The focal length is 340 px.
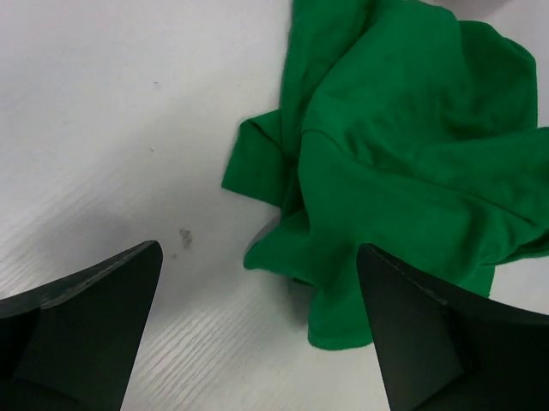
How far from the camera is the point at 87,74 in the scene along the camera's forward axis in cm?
17.4

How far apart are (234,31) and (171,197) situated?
0.12 metres

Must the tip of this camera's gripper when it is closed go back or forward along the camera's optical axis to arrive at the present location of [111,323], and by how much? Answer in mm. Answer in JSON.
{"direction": "back", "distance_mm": 44}

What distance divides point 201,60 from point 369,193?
0.13 meters

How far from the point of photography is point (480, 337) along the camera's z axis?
6.5cm

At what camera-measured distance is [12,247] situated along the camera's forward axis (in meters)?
0.15

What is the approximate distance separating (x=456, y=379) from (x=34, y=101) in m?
0.20

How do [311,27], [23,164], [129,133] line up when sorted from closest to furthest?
[23,164] < [129,133] < [311,27]

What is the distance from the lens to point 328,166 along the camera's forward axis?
0.598 feet

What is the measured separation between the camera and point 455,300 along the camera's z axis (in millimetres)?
81

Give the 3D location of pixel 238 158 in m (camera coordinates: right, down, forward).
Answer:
(-0.020, -0.032, 0.208)

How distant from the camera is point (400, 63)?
0.734 ft

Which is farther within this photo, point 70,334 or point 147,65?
point 147,65

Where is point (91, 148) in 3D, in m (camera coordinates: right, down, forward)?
(-0.093, -0.032, 0.172)

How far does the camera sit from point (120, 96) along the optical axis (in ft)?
0.59

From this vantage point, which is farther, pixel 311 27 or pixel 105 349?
pixel 311 27

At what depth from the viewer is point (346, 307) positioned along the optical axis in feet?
0.59

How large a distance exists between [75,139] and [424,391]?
183mm

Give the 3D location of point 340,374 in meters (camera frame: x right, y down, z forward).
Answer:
(0.049, 0.115, 0.234)

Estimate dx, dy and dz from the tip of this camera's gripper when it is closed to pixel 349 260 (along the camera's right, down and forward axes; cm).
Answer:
(4.7, 0.9, 2.6)

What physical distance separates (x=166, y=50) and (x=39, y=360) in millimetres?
176

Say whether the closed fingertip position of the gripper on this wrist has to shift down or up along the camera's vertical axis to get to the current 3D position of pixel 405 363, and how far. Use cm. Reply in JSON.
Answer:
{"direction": "down", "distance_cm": 2.9}

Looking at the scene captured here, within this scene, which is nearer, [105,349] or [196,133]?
[105,349]

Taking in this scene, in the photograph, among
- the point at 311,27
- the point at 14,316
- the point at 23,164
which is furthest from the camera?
the point at 311,27

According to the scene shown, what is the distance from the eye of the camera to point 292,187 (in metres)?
0.22

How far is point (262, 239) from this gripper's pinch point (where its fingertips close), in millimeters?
57

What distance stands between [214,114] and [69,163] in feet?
0.28
